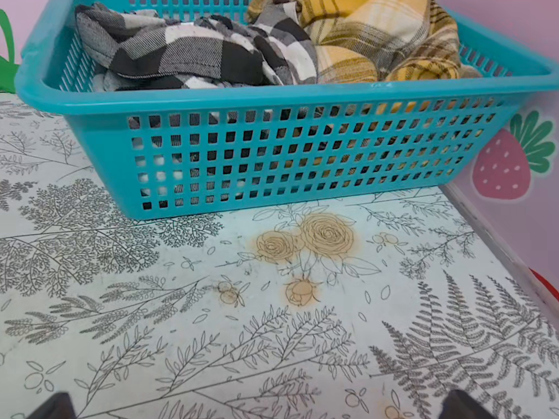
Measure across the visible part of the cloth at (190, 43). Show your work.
Real span: about 18.1 cm
Opposite edges: (84, 47), (310, 40)
Span in the image = sqrt((310 - 84)^2 + (47 - 40)^2) = 226 px
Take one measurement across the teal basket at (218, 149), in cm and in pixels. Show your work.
Real span: about 31.1 cm
Opposite edges: (18, 94), (519, 106)
Span in the image = sqrt((519 - 18)^2 + (106 - 94)^2) = 501 px
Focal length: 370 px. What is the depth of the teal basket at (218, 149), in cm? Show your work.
Distance from the camera = focal length * real span / span in the image = 370 * 31.1 / 501 = 23.0 cm
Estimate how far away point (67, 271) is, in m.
0.233
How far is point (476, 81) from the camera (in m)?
0.231
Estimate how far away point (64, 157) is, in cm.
31.9
